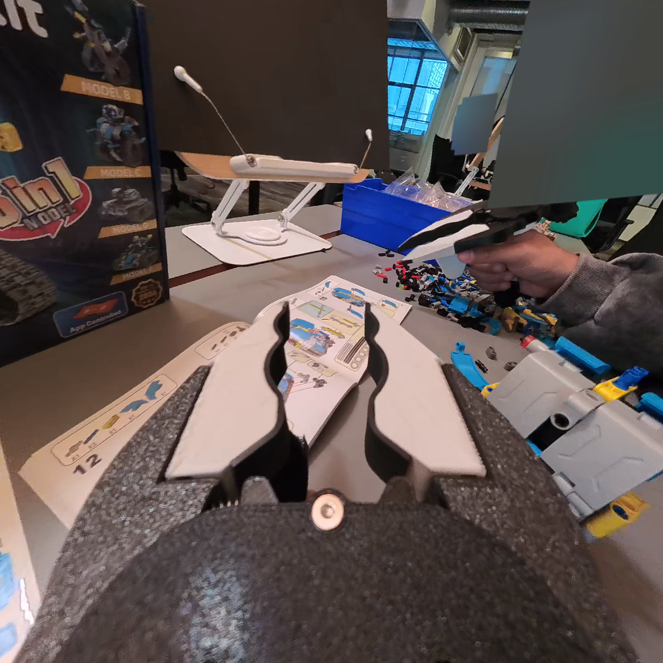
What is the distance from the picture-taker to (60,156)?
17.4 cm

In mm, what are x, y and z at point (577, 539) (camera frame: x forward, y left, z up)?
(52, -45, -39)

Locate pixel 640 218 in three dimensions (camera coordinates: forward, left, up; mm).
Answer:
(3667, -4072, 1486)

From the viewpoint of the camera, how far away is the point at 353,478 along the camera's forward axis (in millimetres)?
184

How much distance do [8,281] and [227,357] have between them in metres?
0.20

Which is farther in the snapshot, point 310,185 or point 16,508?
point 310,185

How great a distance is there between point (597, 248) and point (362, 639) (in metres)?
3.48

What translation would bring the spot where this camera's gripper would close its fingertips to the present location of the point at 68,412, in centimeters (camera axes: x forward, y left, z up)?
(3.2, 17.4, -6.8)

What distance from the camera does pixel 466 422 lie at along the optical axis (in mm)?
73

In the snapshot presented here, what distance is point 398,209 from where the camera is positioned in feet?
1.75

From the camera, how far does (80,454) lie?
162 millimetres

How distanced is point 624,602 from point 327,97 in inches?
22.15

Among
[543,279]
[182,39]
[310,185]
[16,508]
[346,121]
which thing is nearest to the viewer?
[16,508]

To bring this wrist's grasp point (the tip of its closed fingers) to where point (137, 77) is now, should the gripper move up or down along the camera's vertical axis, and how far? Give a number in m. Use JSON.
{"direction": "up", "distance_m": 0.157}

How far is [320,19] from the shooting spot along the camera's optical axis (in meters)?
0.36

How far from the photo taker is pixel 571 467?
0.12 meters

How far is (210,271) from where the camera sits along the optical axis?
374mm

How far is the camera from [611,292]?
28.6cm

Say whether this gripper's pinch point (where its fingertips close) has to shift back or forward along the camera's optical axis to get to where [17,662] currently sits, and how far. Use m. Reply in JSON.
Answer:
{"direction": "back", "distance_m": 0.113}

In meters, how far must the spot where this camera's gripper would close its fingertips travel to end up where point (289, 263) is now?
0.31

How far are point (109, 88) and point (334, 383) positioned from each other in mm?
249

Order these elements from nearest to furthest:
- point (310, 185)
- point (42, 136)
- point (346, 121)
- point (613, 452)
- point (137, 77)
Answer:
point (613, 452), point (42, 136), point (137, 77), point (346, 121), point (310, 185)

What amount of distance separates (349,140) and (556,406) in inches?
18.36

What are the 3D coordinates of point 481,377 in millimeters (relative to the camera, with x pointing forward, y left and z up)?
(289, -156, -48)

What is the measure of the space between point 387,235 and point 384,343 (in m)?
0.52

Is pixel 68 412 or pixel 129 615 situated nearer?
pixel 129 615
